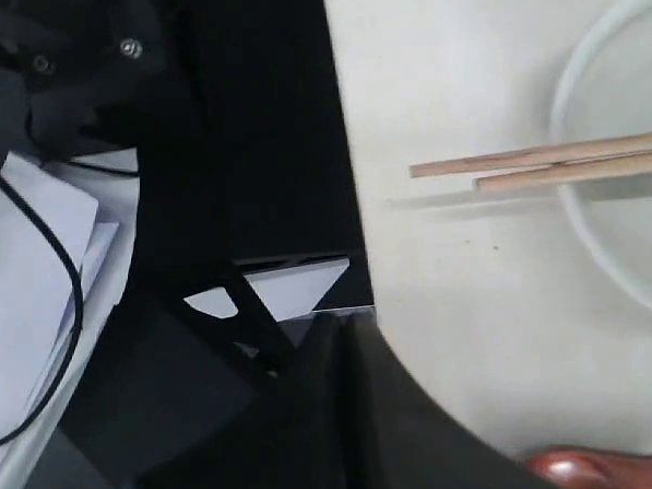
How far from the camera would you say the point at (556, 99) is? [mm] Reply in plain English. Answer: The point at (556, 99) appears at a camera distance of 197 millimeters.
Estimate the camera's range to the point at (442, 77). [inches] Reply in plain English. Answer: The range from the camera to the point at (442, 77) is 9 inches.
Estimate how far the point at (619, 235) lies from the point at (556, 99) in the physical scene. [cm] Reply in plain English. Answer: The distance separating the point at (556, 99) and the point at (619, 235) is roughly 7 centimeters.
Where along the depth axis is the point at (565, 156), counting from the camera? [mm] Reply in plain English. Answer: The camera sees the point at (565, 156) at a depth of 179 millimeters.
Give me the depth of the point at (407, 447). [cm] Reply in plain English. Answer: In camera coordinates, the point at (407, 447) has a depth of 7 centimeters.
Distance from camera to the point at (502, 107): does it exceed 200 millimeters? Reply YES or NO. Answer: YES.
